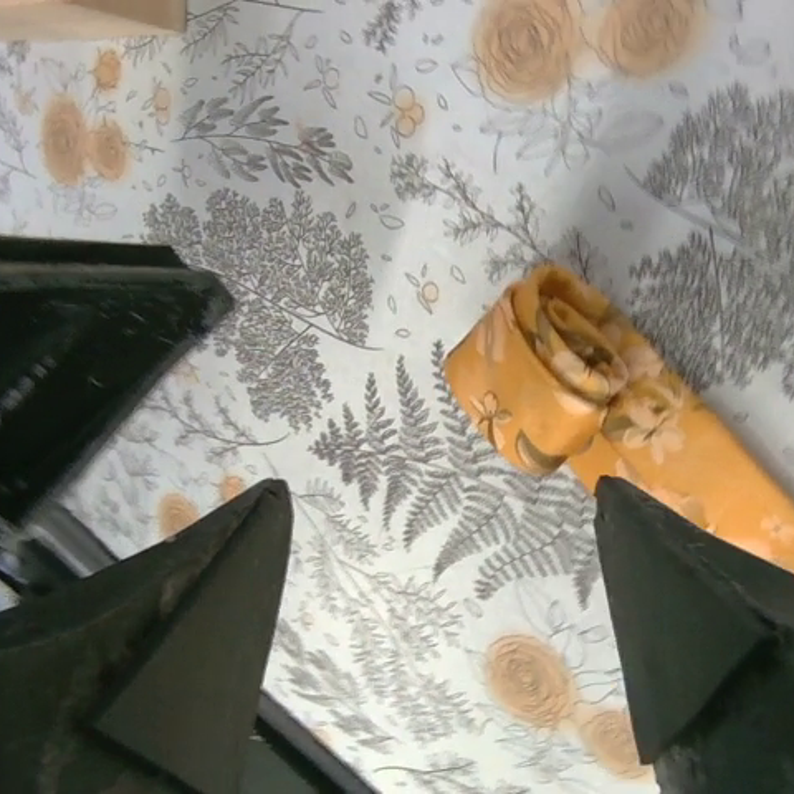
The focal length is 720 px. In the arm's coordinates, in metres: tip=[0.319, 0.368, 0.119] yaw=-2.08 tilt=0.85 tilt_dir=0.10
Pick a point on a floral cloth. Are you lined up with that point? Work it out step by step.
Floral cloth: at (571, 396)
Where the gripper would land if lowered straight down: (593, 417)
Error right in the picture ≈ -0.005 m
Error up in the picture ≈ 0.007 m
Picture right, in the arm's axes = (cos(yaw), sin(yaw)) = (cos(-2.08), sin(-2.08)) = (-0.487, -0.873)
Picture up, in the arm's axes = (-sin(yaw), cos(yaw)) = (0.873, -0.487)
Move = error right × picture right + error up × picture up = -0.005 × (-0.487, -0.873) + 0.007 × (0.873, -0.487) = (0.009, 0.001) m
Goal = tip + move = (0.319, 0.368) + (0.009, 0.001) = (0.328, 0.369) m
Length of the move = √(0.009² + 0.001²) = 0.009 m
Lined up (within 0.02 m)? 0.009 < 0.02, so yes
